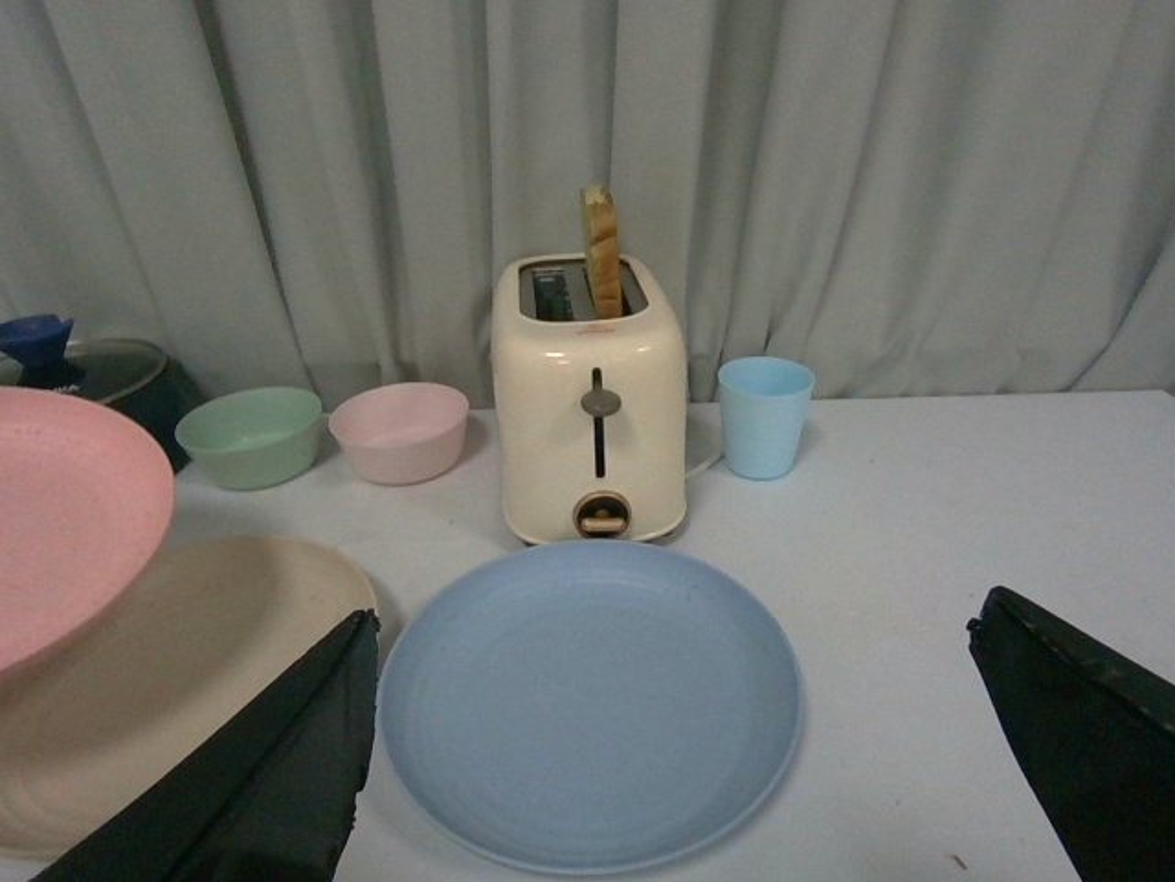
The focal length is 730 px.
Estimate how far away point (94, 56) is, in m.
0.53
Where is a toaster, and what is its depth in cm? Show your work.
Position in the image: (590, 390)
Opposite edges: (496, 403), (687, 392)
Apparent size = √((687 − 496)² + (403 − 392)²) = 191 px
Physical size ≈ 12.6 cm
Distance from the camera = focal length × physical size ÷ apparent size = 730 × 12.6 ÷ 191 = 48.2 cm
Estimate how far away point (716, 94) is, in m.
0.56
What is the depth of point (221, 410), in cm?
65.1
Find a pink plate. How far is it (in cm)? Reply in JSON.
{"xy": [87, 486], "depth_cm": 42.0}
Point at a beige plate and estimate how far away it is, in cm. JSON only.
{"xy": [226, 610], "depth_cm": 47.4}
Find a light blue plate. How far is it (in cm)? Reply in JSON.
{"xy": [590, 702], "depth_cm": 40.5}
